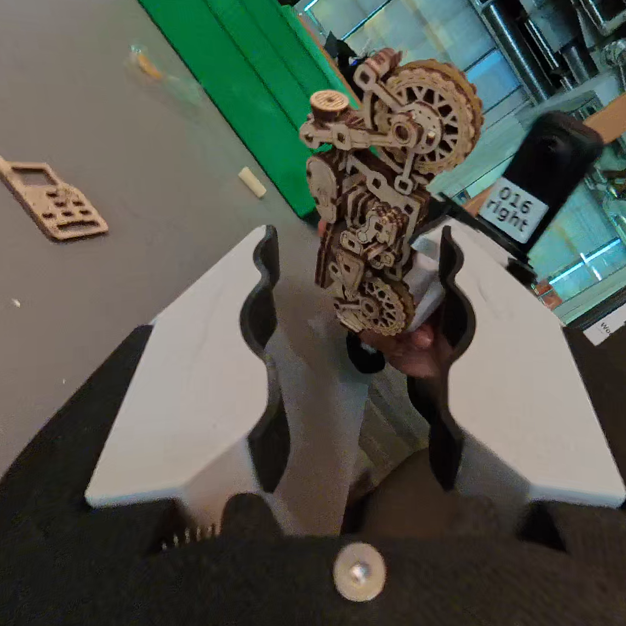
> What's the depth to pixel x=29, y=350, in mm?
146
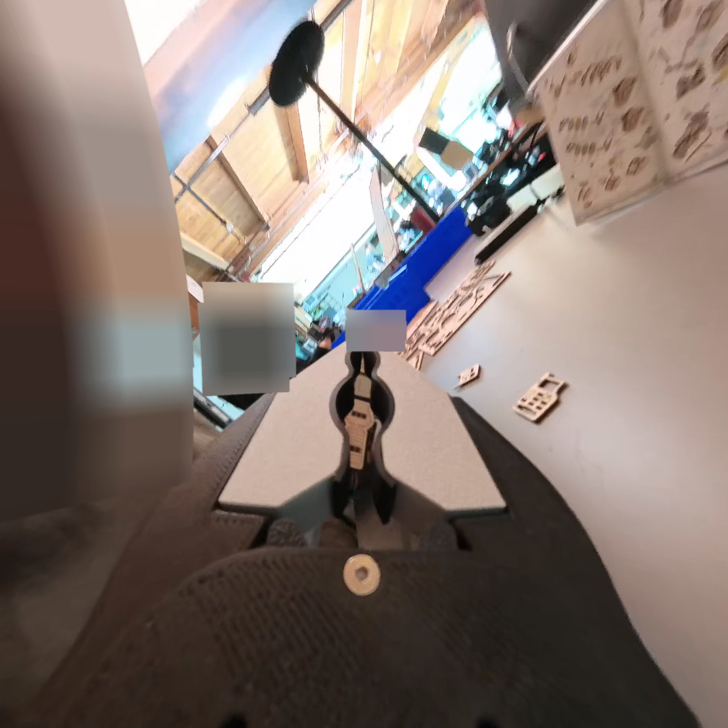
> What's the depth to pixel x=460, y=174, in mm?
4405
